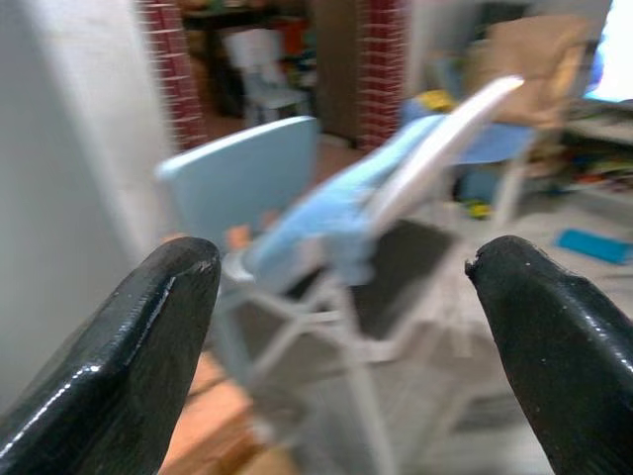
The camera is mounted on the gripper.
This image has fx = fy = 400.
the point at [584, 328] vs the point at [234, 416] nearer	the point at [584, 328]
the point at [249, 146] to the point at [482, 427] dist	79.8 cm
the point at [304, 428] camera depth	91.8 cm
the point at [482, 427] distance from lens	89.1 cm
